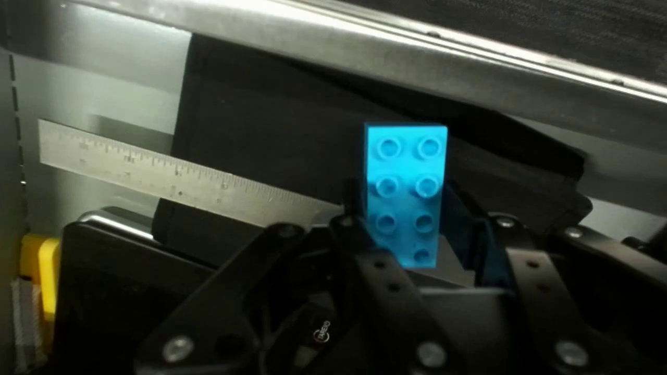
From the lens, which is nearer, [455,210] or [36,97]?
[455,210]

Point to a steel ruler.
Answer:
(156, 169)

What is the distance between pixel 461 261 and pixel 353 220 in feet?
0.156

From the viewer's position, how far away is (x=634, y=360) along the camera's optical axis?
7.7cm

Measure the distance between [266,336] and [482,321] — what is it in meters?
0.054

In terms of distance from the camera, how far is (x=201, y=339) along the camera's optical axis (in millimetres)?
78

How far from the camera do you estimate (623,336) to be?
102 mm

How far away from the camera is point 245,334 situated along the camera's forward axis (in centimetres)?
8.2

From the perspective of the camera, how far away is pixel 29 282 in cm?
26.8

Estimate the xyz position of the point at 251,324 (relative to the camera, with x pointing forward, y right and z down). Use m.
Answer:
(0.090, -0.020, 0.032)

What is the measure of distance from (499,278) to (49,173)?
10.86 inches

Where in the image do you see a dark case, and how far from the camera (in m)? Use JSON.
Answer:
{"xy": [250, 114], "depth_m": 0.216}

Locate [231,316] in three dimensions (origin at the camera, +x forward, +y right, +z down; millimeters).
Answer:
(84, -23, 28)

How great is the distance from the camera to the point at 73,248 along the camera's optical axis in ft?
0.820

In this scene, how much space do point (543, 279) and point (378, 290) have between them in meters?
0.040

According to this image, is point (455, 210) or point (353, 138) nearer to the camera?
point (455, 210)

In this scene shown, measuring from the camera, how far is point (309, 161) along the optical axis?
0.220 metres

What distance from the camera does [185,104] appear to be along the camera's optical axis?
0.217 meters

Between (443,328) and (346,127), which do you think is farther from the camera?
(346,127)
